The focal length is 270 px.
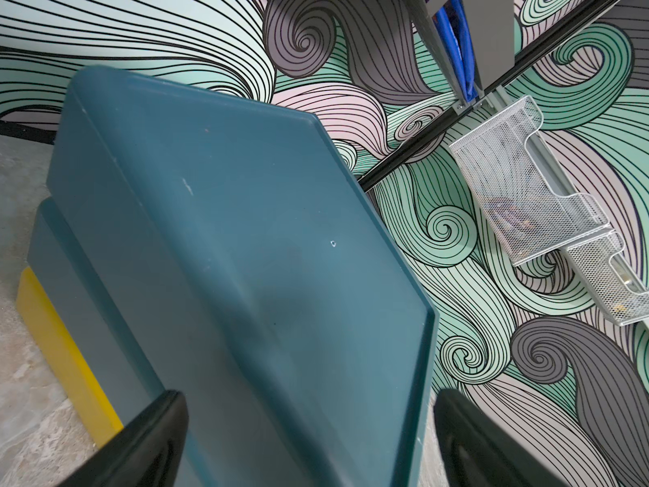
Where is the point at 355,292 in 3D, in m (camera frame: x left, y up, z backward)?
(-0.019, -0.029, -0.173)

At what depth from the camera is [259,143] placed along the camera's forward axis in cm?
16.9

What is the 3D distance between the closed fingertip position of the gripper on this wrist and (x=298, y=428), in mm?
15

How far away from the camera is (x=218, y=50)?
1.088ft

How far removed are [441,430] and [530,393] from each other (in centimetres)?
74.5

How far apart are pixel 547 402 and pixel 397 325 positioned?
0.678 m

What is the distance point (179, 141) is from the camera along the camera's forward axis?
118mm

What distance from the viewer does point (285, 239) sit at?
14.6 centimetres

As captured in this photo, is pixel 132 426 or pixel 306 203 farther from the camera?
pixel 306 203

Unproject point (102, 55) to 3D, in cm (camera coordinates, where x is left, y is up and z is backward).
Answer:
(23.8, 18.8, -28.1)

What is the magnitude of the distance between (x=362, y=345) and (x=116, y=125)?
0.149 metres

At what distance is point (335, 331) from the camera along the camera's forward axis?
0.468 ft

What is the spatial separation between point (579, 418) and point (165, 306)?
845 millimetres

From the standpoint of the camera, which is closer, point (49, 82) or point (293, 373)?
point (293, 373)

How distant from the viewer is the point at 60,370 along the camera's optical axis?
199mm

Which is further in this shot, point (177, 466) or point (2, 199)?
point (2, 199)

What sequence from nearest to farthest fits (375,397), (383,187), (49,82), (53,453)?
1. (375,397)
2. (53,453)
3. (49,82)
4. (383,187)

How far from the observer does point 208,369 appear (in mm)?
107

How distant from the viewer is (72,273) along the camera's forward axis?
5.40 inches

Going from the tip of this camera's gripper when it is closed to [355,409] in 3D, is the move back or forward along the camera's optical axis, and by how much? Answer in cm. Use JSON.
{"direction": "forward", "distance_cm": 3.0}

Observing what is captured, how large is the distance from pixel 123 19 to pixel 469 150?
0.632 metres

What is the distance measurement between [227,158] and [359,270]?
0.355 ft

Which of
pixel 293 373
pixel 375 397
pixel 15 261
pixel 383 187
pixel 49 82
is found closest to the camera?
pixel 293 373

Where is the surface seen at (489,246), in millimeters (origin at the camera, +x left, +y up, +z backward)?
(-390, -8, -668)

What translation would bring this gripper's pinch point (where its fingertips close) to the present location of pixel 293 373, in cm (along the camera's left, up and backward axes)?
(0.8, 0.3, -1.2)

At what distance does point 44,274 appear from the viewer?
0.507ft

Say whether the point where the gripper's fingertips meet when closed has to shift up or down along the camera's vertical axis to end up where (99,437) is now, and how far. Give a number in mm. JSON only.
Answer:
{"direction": "down", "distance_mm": 91}
